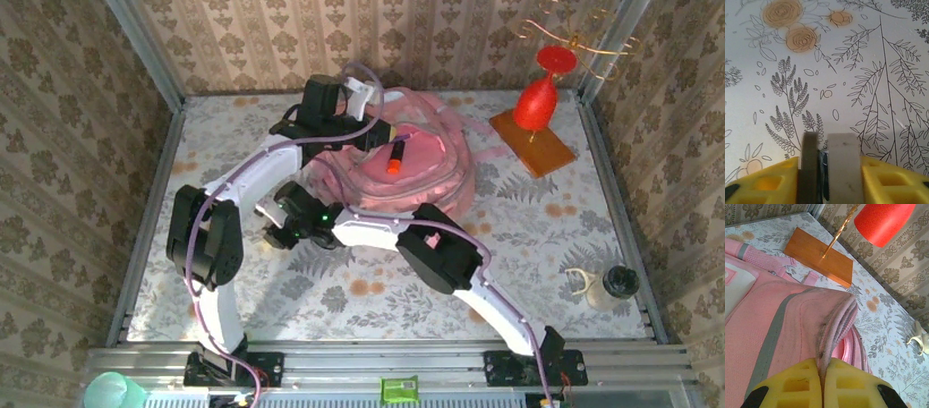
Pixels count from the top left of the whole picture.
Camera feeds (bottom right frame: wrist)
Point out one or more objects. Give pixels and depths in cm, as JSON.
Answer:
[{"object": "student bag", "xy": [737, 344], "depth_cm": 18.0}]

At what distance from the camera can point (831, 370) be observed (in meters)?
0.07

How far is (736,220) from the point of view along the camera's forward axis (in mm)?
420

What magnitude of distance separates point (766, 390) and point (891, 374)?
1.396 feet

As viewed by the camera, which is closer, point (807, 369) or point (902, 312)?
point (807, 369)

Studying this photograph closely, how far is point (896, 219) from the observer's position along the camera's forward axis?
0.944 feet

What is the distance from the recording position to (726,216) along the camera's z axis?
15.34 inches

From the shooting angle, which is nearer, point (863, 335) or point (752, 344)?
point (752, 344)

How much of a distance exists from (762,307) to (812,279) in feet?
0.79

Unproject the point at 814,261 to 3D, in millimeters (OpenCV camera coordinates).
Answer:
(-36, -124, 457)

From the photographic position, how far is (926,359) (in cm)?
52.5

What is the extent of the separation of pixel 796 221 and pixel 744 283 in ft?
1.29

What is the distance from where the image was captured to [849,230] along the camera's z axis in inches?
25.25

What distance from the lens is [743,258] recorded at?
0.959 feet

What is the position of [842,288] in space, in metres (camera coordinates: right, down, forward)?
(0.045, -0.052, 0.489)

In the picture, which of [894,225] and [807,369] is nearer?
[807,369]

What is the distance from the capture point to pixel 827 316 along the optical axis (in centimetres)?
10.2

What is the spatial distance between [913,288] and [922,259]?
4.45 inches
